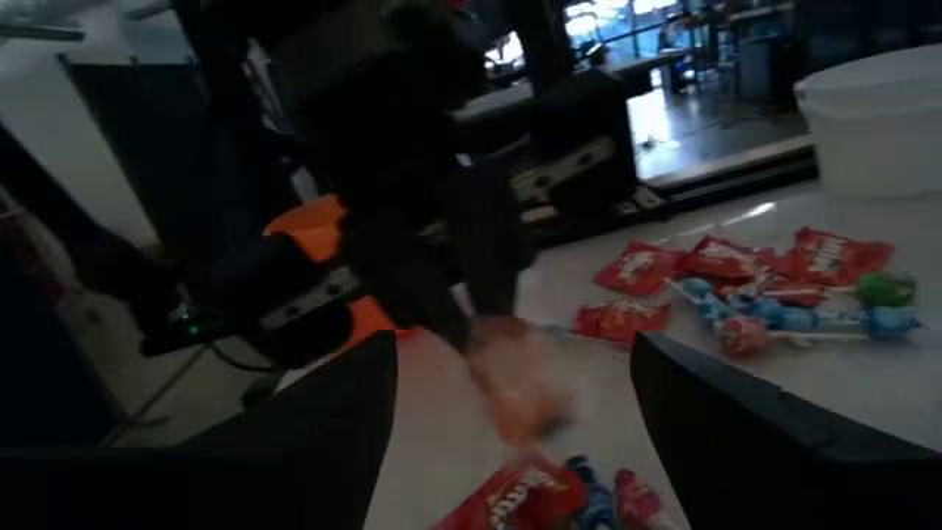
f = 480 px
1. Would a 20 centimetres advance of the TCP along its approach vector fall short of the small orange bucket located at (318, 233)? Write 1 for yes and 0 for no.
1
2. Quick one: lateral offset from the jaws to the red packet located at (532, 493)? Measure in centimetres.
Right 1.8 centimetres.
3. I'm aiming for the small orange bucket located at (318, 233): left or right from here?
Left.
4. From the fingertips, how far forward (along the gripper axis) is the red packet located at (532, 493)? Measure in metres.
0.092 metres.
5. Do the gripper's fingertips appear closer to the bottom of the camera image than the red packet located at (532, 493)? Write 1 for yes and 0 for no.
0.
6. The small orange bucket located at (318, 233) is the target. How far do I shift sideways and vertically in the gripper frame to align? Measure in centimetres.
Left 14.9 centimetres, down 6.4 centimetres.
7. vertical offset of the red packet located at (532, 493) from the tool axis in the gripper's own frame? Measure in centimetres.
Down 13.8 centimetres.
